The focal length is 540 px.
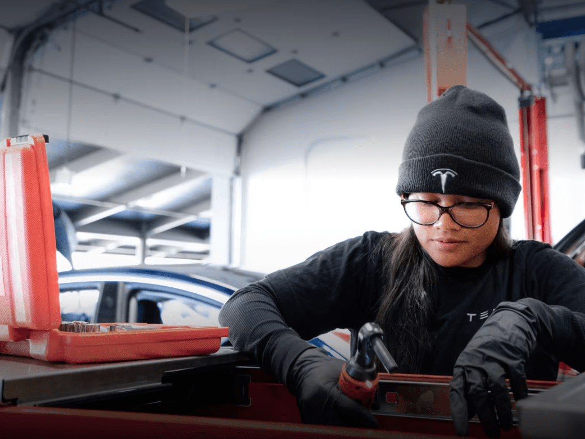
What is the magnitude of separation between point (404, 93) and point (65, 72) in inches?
88.5

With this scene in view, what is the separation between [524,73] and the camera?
2855mm

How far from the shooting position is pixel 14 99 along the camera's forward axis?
3.62 m

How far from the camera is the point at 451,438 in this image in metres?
0.43

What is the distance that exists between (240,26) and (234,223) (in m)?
1.34

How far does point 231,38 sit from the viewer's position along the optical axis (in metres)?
3.44

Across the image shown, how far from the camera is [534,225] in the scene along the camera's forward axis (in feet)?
8.39

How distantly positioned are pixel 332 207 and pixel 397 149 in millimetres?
554

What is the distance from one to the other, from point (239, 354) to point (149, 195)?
3.15 metres

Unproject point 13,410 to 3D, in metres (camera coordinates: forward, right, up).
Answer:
(0.57, -0.29, -0.20)

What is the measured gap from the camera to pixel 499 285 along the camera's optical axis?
1.21m

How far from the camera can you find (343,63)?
11.5 feet

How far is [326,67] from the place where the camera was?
355 cm

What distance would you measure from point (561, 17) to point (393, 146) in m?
1.12

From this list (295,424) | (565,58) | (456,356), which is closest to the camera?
(295,424)

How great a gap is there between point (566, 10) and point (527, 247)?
2.05m

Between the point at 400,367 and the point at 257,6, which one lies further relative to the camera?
the point at 257,6

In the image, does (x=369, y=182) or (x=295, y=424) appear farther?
(x=369, y=182)

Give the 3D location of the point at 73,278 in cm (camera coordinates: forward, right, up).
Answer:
(301, -120, -33)

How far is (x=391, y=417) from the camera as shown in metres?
0.79

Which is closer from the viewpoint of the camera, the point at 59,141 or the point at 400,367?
the point at 400,367

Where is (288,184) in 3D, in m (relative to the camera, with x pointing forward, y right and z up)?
(3.73, -0.03, 0.24)

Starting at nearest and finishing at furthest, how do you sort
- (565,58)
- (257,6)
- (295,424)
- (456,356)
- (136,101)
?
(295,424)
(456,356)
(565,58)
(257,6)
(136,101)
